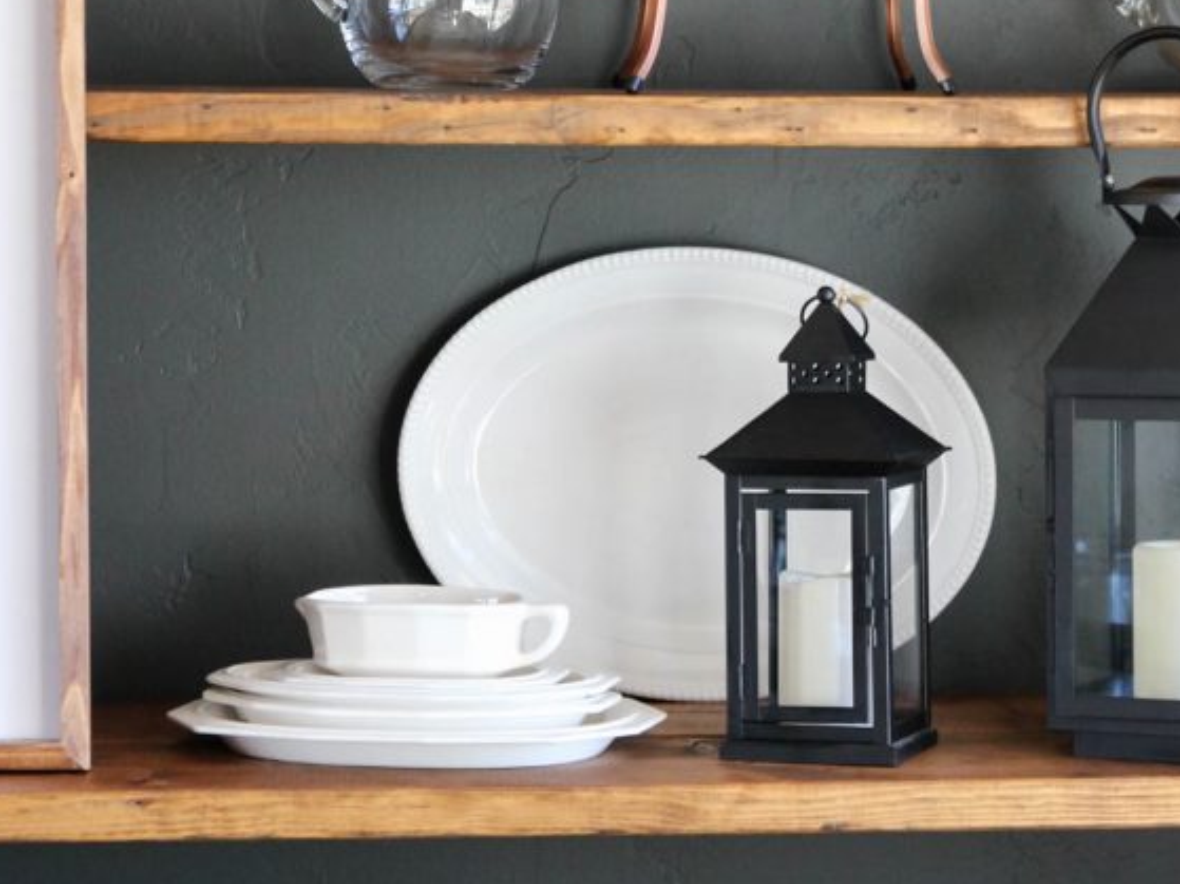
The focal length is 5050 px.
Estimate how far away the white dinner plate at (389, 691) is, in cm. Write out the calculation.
Edge pixels: (206, 681), (621, 694)
Real size ≈ 26.5 cm
Size in the image = sqrt((621 - 206)^2 + (694 - 681)^2) = 415 px
Depth = focal length * real size / size in the image = 5050 * 26.5 / 415 = 322.5 cm
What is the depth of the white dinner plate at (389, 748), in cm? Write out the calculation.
Edge pixels: (172, 720), (663, 720)
Real size ≈ 31.4 cm
Size in the image = 663 - 172 = 491 px
Depth = focal length * real size / size in the image = 5050 * 31.4 / 491 = 323.0 cm
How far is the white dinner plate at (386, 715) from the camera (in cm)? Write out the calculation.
Edge pixels: (196, 707), (627, 707)
Real size ≈ 27.5 cm
Size in the image = 627 - 196 = 431 px
Depth = focal length * real size / size in the image = 5050 * 27.5 / 431 = 322.2 cm
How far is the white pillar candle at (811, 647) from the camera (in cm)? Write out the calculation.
Edge pixels: (815, 572), (815, 709)
Real size ≈ 8.7 cm
Size in the image = 709 - 572 = 137 px
Depth = focal length * real size / size in the image = 5050 * 8.7 / 137 = 320.7 cm
